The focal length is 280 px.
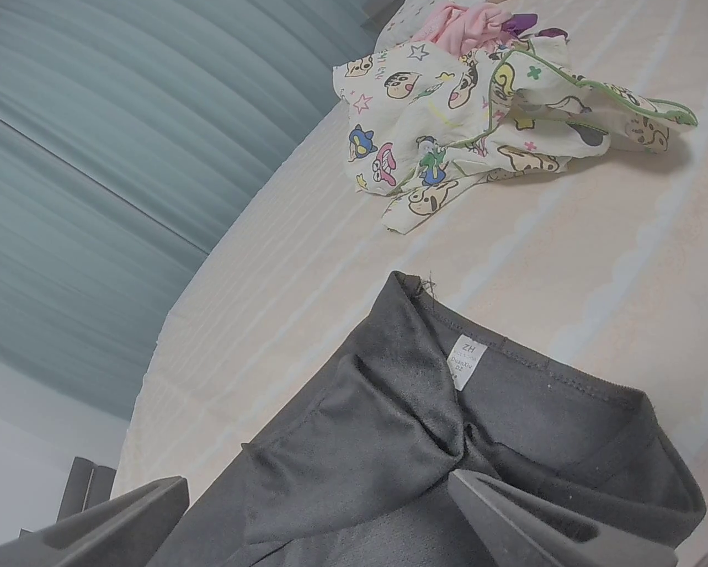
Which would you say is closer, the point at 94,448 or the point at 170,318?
the point at 170,318

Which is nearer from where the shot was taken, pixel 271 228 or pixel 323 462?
pixel 323 462

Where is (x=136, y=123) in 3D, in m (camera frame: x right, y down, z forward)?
(-1.022, -0.846, 1.099)

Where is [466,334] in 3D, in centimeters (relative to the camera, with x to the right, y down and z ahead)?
(7.1, 3.0, 17.6)

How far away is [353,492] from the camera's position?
13.8 centimetres

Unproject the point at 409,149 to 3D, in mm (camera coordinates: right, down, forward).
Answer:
(59, -138, 291)

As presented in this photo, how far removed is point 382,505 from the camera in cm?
12.3

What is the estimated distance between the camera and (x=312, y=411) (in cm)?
20.4

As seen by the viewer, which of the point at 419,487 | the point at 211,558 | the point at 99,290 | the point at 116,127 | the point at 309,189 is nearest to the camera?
the point at 419,487

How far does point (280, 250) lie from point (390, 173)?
27.3cm

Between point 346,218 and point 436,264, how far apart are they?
197 millimetres

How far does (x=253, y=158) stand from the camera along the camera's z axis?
1.40 meters

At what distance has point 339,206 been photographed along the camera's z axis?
1.432 feet

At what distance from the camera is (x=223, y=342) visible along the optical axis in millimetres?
455

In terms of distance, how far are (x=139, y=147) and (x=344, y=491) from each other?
5.505 feet

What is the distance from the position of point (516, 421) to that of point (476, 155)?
198 mm

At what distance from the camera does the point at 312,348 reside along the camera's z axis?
0.28 m

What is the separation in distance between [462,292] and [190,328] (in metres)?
0.74

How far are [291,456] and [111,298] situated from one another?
1.86m

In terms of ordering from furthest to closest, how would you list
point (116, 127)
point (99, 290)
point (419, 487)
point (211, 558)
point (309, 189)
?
point (99, 290), point (116, 127), point (309, 189), point (211, 558), point (419, 487)

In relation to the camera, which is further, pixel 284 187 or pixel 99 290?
pixel 99 290

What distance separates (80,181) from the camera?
1.08m

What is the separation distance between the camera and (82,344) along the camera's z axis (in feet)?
4.53
